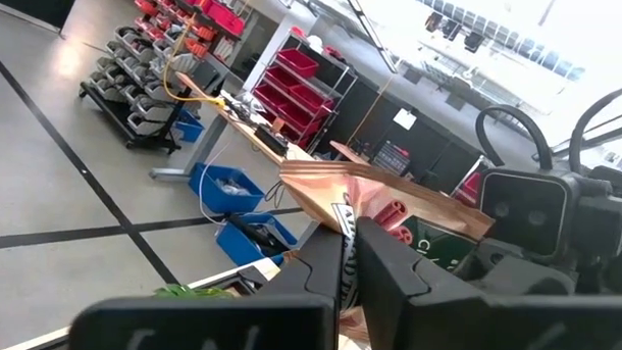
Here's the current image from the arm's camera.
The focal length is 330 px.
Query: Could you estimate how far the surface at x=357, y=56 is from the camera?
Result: 532 centimeters.
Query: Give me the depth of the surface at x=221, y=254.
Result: 230 centimeters.
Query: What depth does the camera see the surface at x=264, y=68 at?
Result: 539 centimeters.
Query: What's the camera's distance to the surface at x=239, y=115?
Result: 243 centimeters.
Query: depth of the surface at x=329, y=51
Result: 526 centimeters.
